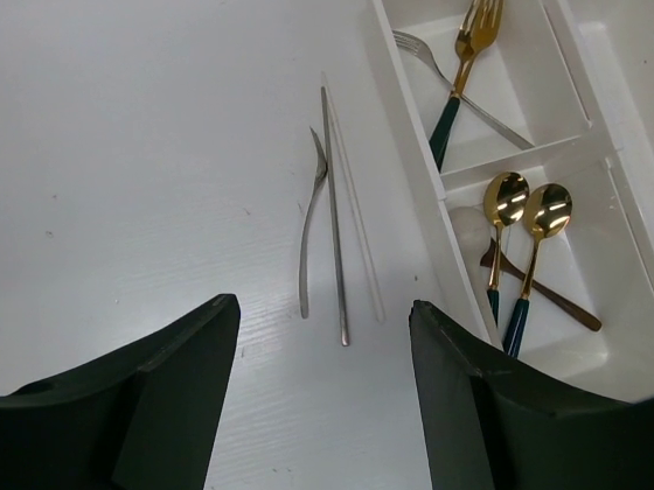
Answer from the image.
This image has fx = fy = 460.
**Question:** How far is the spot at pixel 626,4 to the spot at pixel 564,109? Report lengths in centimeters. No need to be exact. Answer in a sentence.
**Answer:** They're about 14 cm apart.

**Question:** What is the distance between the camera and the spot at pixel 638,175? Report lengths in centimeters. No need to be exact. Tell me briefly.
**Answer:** 42 cm from the camera.

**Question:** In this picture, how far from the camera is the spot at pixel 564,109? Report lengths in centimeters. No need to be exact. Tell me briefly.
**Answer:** Somewhere near 37 cm.

